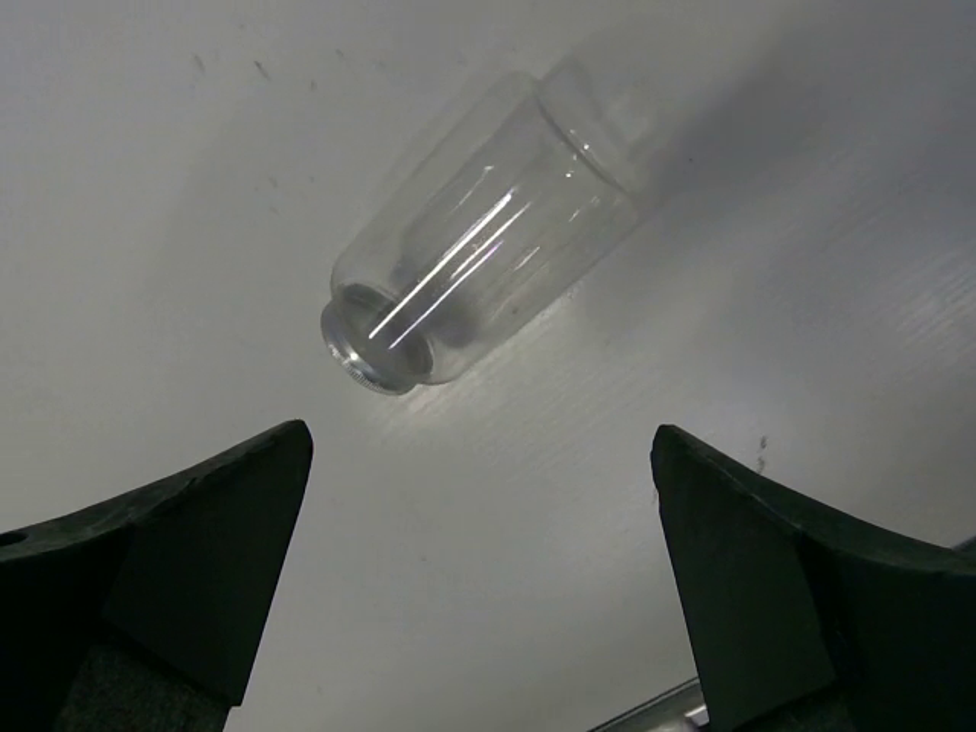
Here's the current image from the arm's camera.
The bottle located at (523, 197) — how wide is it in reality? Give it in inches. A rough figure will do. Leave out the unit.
3
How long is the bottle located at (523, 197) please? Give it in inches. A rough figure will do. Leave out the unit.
7
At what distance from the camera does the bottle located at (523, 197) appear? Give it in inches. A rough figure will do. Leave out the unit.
10
